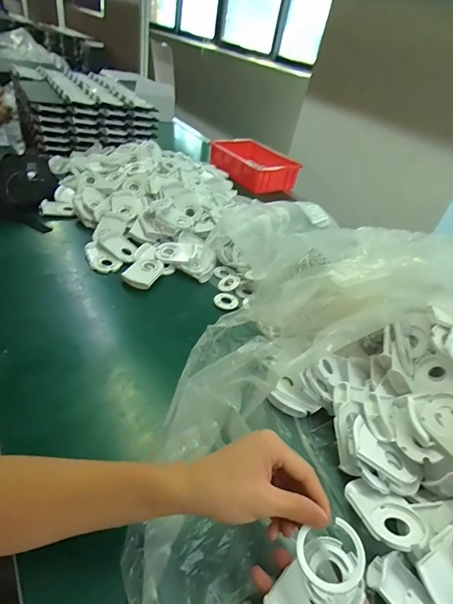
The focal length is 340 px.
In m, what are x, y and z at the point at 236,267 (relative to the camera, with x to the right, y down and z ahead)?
(0.021, -0.073, 0.721)

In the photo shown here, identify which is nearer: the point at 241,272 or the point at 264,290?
the point at 264,290

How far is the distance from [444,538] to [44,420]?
0.446 meters

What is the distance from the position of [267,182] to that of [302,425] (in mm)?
909

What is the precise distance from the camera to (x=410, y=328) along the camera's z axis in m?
0.521

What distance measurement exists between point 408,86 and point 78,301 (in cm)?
216.2

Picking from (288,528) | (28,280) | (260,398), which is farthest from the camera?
(28,280)

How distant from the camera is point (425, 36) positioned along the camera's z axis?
1.712m

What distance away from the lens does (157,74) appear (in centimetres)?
171.4

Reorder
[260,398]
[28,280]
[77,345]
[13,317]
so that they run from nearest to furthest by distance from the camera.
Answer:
[260,398]
[77,345]
[13,317]
[28,280]

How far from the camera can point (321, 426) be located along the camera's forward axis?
0.454 m

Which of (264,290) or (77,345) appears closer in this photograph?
(77,345)

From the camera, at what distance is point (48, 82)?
3.853ft

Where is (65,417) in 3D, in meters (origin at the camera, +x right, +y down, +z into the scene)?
(-0.195, 0.139, 0.410)

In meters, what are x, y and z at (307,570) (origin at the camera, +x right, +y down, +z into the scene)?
(0.062, 0.207, 0.263)

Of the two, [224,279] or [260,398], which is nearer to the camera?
[260,398]

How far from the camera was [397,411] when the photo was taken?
1.437 ft

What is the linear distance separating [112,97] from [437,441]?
139.8cm

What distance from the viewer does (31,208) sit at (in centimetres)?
78.5

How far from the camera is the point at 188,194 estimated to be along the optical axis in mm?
807

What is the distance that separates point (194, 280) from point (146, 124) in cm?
75.0

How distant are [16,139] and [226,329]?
3.438 ft

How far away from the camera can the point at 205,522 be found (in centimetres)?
35.1
